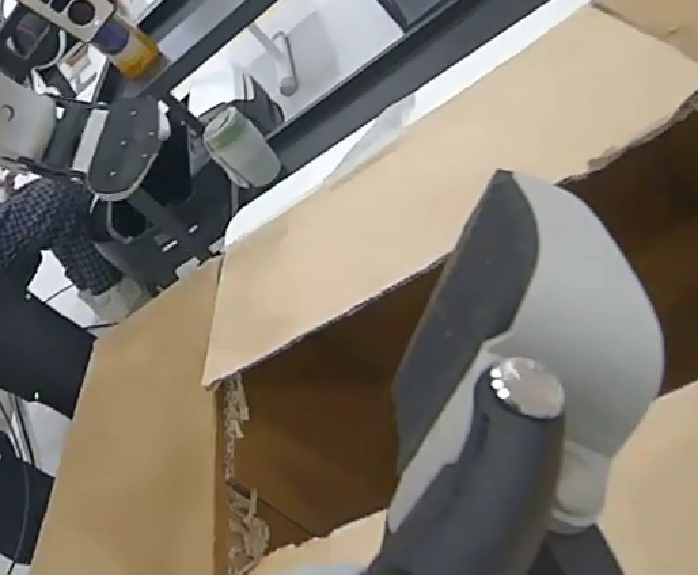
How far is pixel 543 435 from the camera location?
7.7 cm

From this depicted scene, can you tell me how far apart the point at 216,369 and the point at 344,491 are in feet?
0.315

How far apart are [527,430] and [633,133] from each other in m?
0.196

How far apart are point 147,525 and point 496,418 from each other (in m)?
0.255

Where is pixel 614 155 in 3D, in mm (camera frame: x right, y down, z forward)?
(89, -43, 245)

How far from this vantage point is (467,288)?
0.095 meters

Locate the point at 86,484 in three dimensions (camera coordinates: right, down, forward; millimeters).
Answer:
(-131, 104, 332)

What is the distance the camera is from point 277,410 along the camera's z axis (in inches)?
13.78

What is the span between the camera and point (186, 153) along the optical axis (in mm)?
1422

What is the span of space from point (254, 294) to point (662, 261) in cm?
21.5

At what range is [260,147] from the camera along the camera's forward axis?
1.097 metres

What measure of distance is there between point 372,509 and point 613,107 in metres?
0.236

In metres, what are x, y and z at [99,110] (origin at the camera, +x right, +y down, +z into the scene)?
(-0.133, -0.088, 0.329)

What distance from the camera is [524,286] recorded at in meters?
0.085

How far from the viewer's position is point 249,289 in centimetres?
34.5

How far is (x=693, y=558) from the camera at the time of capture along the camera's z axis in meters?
0.163

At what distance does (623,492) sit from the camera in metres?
0.175
